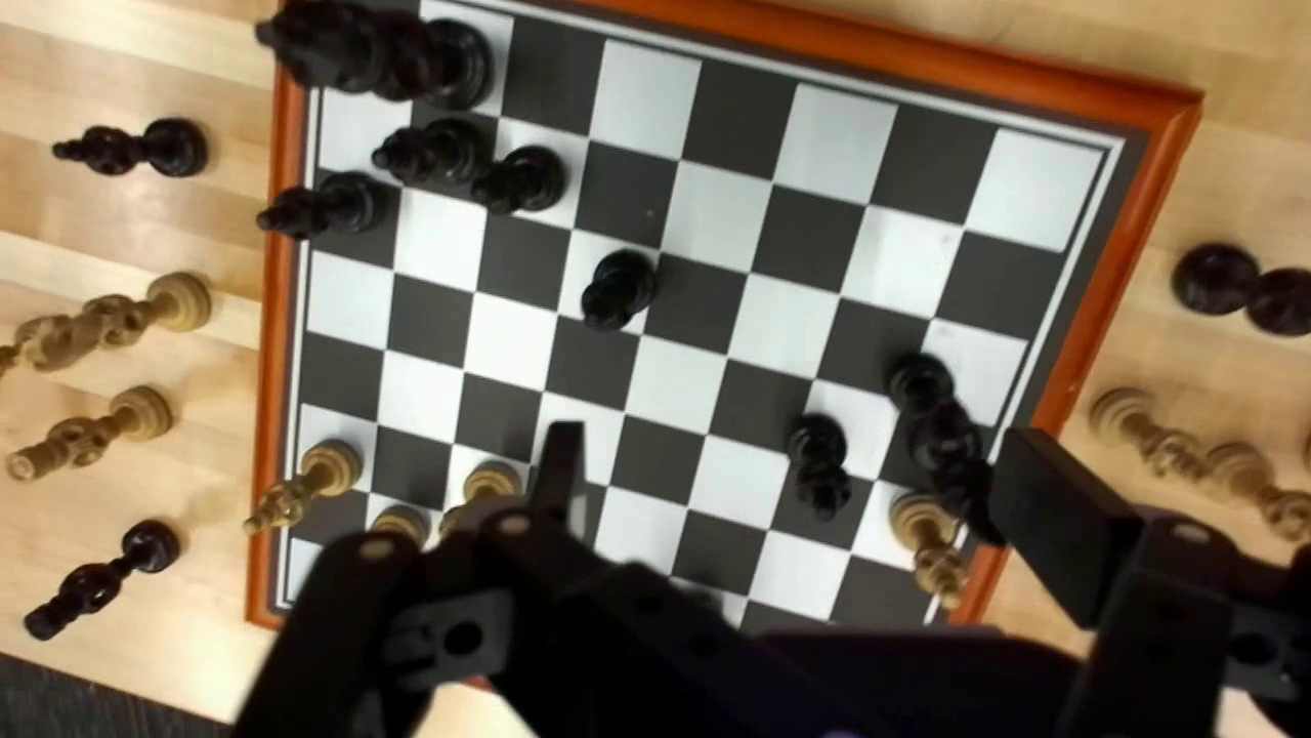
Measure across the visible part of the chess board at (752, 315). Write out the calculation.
Real size: about 38.0 cm
Edges: (268, 309), (1106, 321)
Size in pixels = sqrt((1106 - 268)^2 + (321 - 309)^2) = 838 px
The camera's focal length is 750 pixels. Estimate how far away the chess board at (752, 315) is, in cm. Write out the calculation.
Depth = focal length * real size / size in pixels = 750 * 38.0 / 838 = 34.0 cm
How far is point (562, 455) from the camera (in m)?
0.136
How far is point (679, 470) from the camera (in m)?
0.352
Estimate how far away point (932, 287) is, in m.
0.314
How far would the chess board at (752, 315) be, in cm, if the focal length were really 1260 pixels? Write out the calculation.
Depth = focal length * real size / size in pixels = 1260 * 38.0 / 838 = 57.1 cm
